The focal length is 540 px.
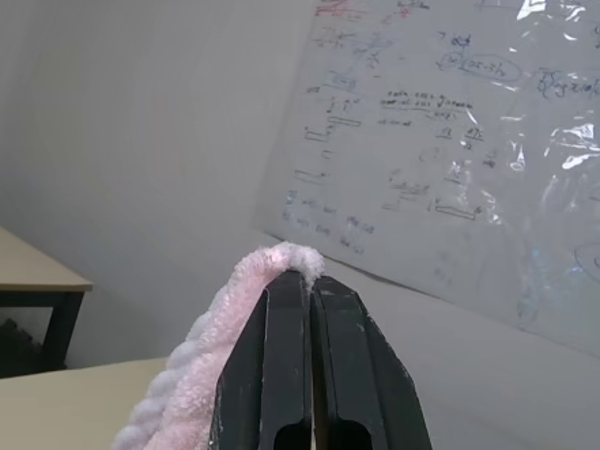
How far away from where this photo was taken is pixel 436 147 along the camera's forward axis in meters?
1.351

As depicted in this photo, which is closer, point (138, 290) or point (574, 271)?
point (574, 271)

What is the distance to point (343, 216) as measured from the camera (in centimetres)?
145.8

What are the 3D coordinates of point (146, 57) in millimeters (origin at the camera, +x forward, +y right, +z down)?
(1862, -541, -588)

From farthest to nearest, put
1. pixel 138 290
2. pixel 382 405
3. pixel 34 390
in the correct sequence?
pixel 138 290 > pixel 34 390 > pixel 382 405

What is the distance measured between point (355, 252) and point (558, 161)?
0.510m

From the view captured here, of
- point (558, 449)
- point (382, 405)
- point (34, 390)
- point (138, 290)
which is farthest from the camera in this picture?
point (138, 290)

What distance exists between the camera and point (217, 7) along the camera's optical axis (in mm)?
1730

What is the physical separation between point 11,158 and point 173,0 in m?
1.013

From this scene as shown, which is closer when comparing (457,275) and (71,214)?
(457,275)

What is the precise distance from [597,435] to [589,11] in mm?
900

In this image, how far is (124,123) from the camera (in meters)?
1.893

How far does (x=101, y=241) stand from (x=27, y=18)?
1.081 m

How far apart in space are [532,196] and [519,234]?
0.089m

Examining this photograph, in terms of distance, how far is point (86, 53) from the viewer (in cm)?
201.4

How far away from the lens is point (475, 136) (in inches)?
51.57

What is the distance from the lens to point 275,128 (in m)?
1.584

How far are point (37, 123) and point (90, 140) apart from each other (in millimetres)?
351

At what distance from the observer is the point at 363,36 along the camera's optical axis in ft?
4.823

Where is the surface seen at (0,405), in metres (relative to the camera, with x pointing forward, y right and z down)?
(0.708, -0.422, 0.256)

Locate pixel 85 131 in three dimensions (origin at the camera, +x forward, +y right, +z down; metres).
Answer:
(1.987, -0.819, -0.358)

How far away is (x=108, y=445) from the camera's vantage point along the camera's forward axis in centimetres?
71.0

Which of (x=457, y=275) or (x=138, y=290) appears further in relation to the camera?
(x=138, y=290)
